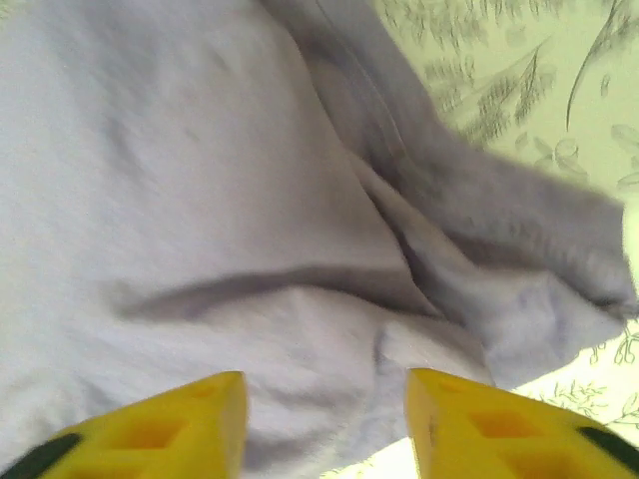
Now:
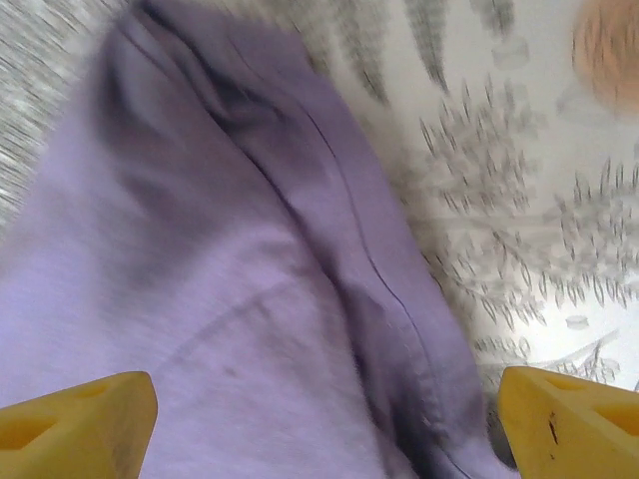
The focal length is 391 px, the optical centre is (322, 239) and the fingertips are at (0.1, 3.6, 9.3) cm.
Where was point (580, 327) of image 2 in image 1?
[518, 41]
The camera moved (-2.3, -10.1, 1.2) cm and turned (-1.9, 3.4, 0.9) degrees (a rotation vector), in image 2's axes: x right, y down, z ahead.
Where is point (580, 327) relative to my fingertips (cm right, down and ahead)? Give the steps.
Same point in image 1: (518, 41)
Lens distortion: small
Without the rotation = (518, 41) rotated by (1.9, -3.4, -0.9) degrees = (490, 27)
Shift in y = 27 − 327 = -300 px
Pixels from centre = 27 − 239 = -212 px
Depth = (focal length × move down − pixels from centre × move ahead) ÷ shift = (391 × (-10.1) − (-212) × 1.2) ÷ (-300) = (-3949.1 − (-254.4)) ÷ (-300) = -3694.7 ÷ (-300) = 12.3 cm
Right of the camera = (x − centre x) × depth ÷ focal length = (580 − 322) × 12.3 ÷ 391 = 8.1 cm
Down from the camera = (y − centre y) × depth ÷ focal length = (327 − 239) × 12.3 ÷ 391 = 2.8 cm
From the fingertips = (right, down, depth) − fingertips = (8.1, 2.8, 12.3) − (0.1, 3.6, 9.3) = (8.0, -0.8, 3.0) cm
Between the fingers? no
